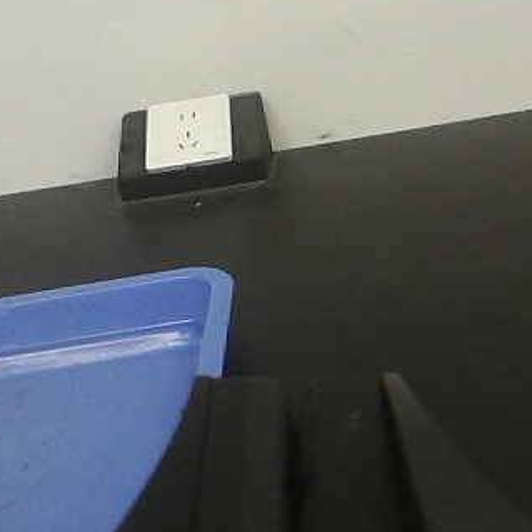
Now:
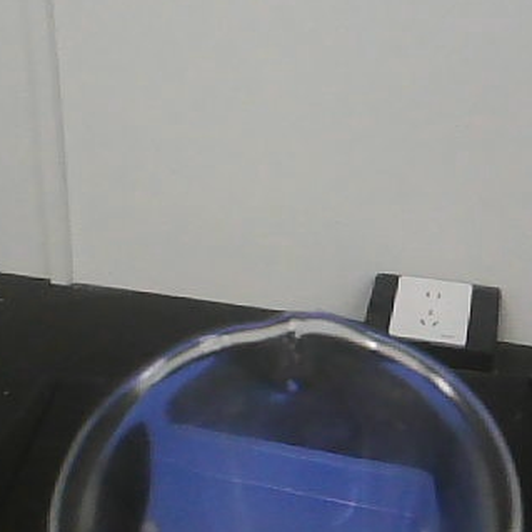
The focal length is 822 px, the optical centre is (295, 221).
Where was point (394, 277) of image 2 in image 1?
[142, 112]
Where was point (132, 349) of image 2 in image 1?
out of view
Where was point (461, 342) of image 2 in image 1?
[227, 155]
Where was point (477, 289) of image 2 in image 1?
[234, 98]
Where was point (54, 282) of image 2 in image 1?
out of view
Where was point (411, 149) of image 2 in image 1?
out of view
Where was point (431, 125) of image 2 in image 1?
out of view
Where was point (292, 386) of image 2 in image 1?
out of view
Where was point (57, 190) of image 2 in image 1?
out of view
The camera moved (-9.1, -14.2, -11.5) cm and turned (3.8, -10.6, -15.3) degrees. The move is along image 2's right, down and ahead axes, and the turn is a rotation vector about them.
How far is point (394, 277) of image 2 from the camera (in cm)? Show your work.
Match in image 1: (142, 112)
Lens distortion: small
With the camera's turn undone = (142, 112) rotated by (-3.8, 10.6, 15.3) degrees = (321, 152)
Parallax in y = 152 - 277 = -125 px
Pixels from centre = 152 - 221 = -69 px
Depth = (focal length · move down - pixels from centre · move ahead) / parallax = (822 · (-14.2) - (-69) · (-11.5)) / (-125) = (-11672.4 - 793.5) / (-125) = -12465.9 / (-125) = 99.7 cm
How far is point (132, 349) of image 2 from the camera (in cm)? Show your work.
Match in image 1: out of view, so can't triangulate
Depth by eye ≈ 94.6 cm
